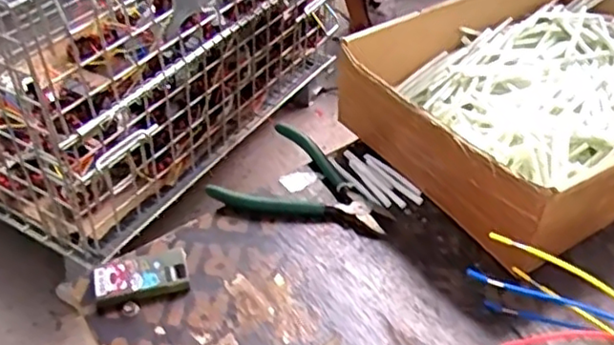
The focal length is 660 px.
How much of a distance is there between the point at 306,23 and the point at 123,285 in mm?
996

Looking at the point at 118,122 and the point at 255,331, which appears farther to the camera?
the point at 118,122

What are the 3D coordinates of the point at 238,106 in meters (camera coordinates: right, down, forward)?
(-0.137, -0.133, 1.306)

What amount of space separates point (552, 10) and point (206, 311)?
1.564 ft

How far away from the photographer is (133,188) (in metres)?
1.108

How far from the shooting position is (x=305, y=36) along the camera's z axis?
4.581 feet

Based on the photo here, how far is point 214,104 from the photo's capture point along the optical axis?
1231mm

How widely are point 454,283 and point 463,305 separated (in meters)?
0.019

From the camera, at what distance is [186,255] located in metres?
0.503

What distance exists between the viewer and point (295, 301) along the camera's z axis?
0.479 m

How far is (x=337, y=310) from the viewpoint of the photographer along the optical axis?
0.475 m

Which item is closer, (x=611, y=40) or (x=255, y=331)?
(x=255, y=331)

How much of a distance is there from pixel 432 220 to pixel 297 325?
14.8 centimetres

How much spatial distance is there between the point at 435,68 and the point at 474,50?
0.150ft

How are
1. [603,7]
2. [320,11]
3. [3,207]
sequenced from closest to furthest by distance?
[603,7]
[3,207]
[320,11]

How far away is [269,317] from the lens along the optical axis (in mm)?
471

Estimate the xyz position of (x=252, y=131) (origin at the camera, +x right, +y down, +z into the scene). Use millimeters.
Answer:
(-115, -86, 1383)

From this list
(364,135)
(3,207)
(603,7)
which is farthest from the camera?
(3,207)

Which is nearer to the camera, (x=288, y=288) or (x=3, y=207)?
(x=288, y=288)

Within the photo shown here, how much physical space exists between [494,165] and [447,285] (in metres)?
0.098

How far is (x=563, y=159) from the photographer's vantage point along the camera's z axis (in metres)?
0.527

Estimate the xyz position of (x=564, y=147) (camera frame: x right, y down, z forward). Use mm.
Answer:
(209, -21, 530)

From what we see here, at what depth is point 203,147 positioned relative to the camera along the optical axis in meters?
1.262
